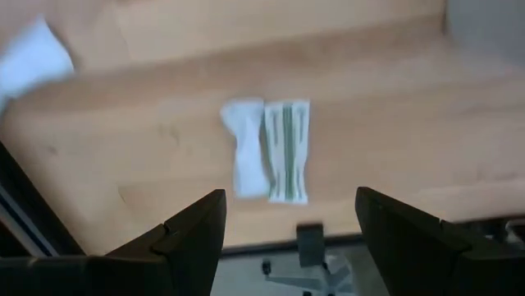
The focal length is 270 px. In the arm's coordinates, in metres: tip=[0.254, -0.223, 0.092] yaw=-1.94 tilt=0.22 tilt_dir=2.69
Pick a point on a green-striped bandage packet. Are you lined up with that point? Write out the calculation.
Green-striped bandage packet: at (287, 114)
Spot straight below the gripper: (281, 106)
Offset right in the image ~ 0.004 m
Offset up in the image ~ -0.006 m
Image right, in the arm's axes = (cos(yaw), sin(yaw)) = (cos(-1.94), sin(-1.94)) = (-0.361, -0.933)
Image up, in the arm's axes = (-sin(yaw), cos(yaw)) = (0.933, -0.361)
Move = offset right * image right + offset up * image up = 0.004 * (-0.361, -0.933) + (-0.006) * (0.933, -0.361) = (-0.007, -0.002) m
New position = tip + move = (0.254, -0.223) + (-0.007, -0.002) = (0.247, -0.225) m
Length of the move = sqrt((-0.007)**2 + (-0.002)**2) = 0.007 m
Lined up (within 0.02 m)? 0.007 < 0.02, so yes
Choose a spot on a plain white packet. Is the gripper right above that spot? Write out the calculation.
Plain white packet: at (243, 111)
Spot straight below the gripper: (281, 106)
Offset right in the image ~ -0.028 m
Offset up in the image ~ -0.003 m
Image right, in the arm's axes = (cos(yaw), sin(yaw)) = (cos(-1.94), sin(-1.94)) = (-0.361, -0.933)
Image up, in the arm's axes = (-sin(yaw), cos(yaw)) = (0.933, -0.361)
Move = offset right * image right + offset up * image up = -0.028 * (-0.361, -0.933) + (-0.003) * (0.933, -0.361) = (0.007, 0.027) m
New position = tip + move = (0.254, -0.223) + (0.007, 0.027) = (0.261, -0.196) m
Length of the move = sqrt(0.007**2 + 0.027**2) = 0.028 m
Lined up (within 0.02 m)? 0.028 >= 0.02, so no
